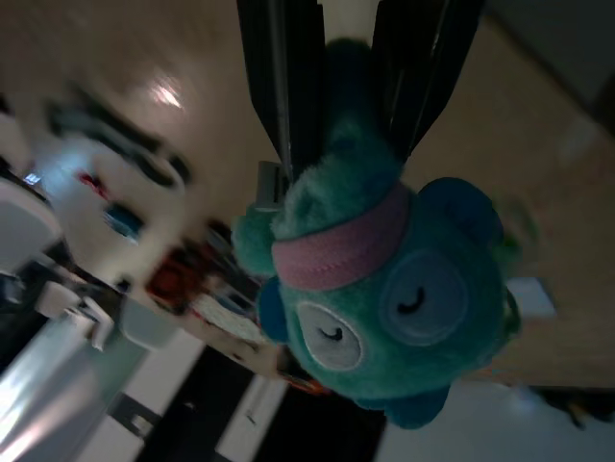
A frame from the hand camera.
Looking through the camera, the teal plush keychain located at (379,289) is about 7.2cm away.
The range from the camera to the spot at pixel (515,206) is 25.8cm.
The camera is separated from the spot at pixel (371,197) by 6.8cm.
Between the spot at pixel (151,75) and the spot at pixel (427,338), the one lying at greater depth is the spot at pixel (151,75).
From the lens, the spot at pixel (498,150) is about 23.0cm away.
The real-world distance between the spot at pixel (427,338) and the teal plush keychain located at (379,289) is approximately 1.7cm.
Looking through the camera, the spot at pixel (156,159) is about 40.9cm away.
